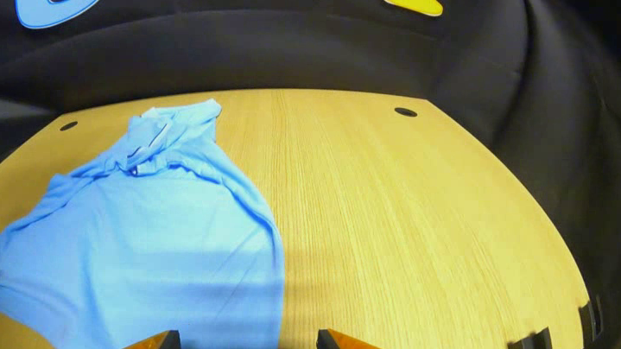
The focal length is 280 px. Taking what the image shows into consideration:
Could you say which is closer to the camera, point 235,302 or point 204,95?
point 235,302

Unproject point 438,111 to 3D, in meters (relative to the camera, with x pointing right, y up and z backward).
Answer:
(0.339, 0.192, -0.654)

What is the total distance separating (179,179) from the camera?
13.25 inches

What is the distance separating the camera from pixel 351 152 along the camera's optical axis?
16.64 inches

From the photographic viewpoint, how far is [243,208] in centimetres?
29.9

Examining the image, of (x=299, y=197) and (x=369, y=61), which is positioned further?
(x=369, y=61)

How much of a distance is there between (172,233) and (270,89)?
21.64 inches

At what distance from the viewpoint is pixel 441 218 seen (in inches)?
12.12

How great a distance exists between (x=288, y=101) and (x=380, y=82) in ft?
0.931

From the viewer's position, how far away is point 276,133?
465 millimetres

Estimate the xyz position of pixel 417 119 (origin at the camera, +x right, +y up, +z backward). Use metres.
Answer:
(0.244, 0.144, -0.582)

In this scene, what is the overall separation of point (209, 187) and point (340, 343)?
269mm

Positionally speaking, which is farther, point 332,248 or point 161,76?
point 161,76

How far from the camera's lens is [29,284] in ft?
0.526

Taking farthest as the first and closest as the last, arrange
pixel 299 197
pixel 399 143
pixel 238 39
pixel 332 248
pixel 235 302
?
pixel 238 39
pixel 399 143
pixel 299 197
pixel 332 248
pixel 235 302

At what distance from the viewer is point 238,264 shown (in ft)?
0.763

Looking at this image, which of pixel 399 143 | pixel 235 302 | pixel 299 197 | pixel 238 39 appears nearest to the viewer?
pixel 235 302

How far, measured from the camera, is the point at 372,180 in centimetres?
36.2

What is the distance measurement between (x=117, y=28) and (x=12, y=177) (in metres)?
0.466

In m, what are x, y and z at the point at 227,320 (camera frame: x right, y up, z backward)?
(-0.061, -0.131, -0.183)

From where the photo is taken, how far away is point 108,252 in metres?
0.224

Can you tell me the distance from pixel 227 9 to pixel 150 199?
51.3 centimetres

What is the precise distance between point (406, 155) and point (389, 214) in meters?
0.162
